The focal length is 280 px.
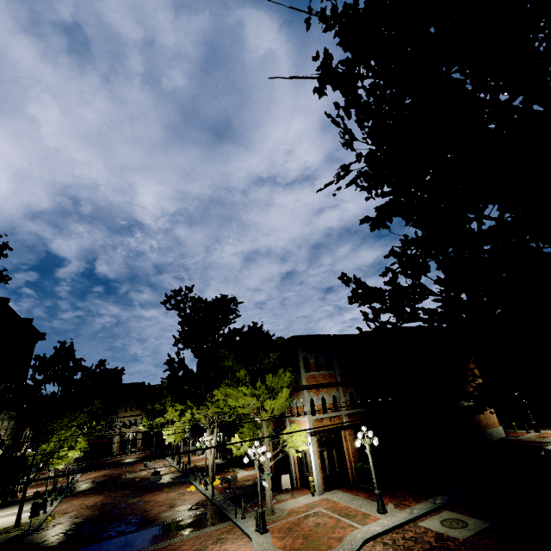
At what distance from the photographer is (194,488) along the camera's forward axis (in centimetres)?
2211

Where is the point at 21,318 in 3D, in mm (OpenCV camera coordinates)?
(-21095, 3617, 22922)

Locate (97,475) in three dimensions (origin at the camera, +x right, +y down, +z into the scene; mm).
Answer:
(-21255, 23931, 32938)

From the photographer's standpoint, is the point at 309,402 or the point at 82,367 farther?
the point at 82,367

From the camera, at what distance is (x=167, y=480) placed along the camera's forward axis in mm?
25375

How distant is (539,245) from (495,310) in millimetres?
726

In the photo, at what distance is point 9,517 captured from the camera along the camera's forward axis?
2003cm

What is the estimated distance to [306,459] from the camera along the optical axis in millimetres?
18625

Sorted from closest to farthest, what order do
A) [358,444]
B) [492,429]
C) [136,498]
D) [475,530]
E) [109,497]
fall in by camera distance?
1. [475,530]
2. [358,444]
3. [136,498]
4. [109,497]
5. [492,429]

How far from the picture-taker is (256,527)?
515 inches

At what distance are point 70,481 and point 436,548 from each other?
3600 cm

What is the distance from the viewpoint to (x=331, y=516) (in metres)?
13.7

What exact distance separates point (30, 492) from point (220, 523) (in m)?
26.9

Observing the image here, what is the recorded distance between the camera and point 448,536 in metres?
10.8

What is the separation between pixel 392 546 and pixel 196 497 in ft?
48.5

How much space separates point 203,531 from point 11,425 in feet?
70.4

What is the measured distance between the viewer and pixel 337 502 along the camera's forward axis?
15.3 m

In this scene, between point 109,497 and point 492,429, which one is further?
point 492,429

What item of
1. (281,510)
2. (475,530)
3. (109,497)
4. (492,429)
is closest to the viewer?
(475,530)

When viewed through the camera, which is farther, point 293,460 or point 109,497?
point 109,497

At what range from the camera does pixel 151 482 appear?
24.9 metres

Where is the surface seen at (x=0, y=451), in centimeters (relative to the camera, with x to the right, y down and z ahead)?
(-2231, 1428, 2234)

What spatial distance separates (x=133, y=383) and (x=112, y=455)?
480 inches
